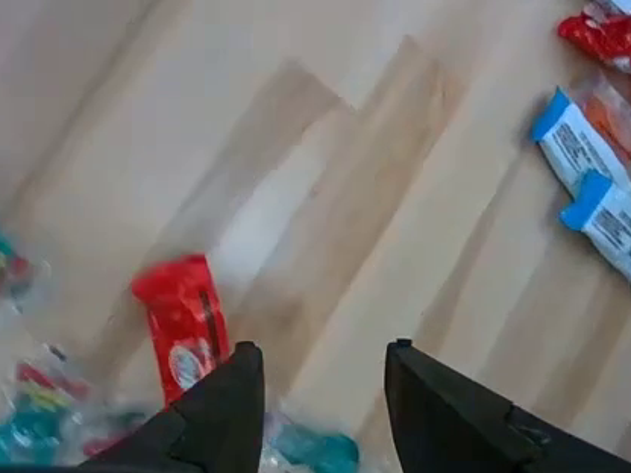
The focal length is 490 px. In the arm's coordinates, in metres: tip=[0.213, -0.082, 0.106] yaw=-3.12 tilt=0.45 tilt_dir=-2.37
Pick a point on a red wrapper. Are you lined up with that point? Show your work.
Red wrapper: at (175, 290)
Where the gripper would land: (228, 313)
Error right in the picture: about -0.022 m
Error up in the picture: about 0.010 m
Picture right, in the arm's axes = (cos(yaw), sin(yaw)) = (cos(-3.12), sin(-3.12)) = (-1.000, -0.022)
Picture up, in the arm's axes = (-sin(yaw), cos(yaw)) = (0.022, -1.000)
Move = error right * picture right + error up * picture up = -0.022 * (-1.000, -0.022) + 0.010 * (0.022, -1.000) = (0.022, -0.010) m
New position = tip + move = (0.213, -0.082) + (0.022, -0.010) = (0.235, -0.092) m
Distance to move = sqrt(0.022^2 + (-0.010)^2) = 0.024 m
Lined up (within 0.02 m)? 0.024 >= 0.02, so no
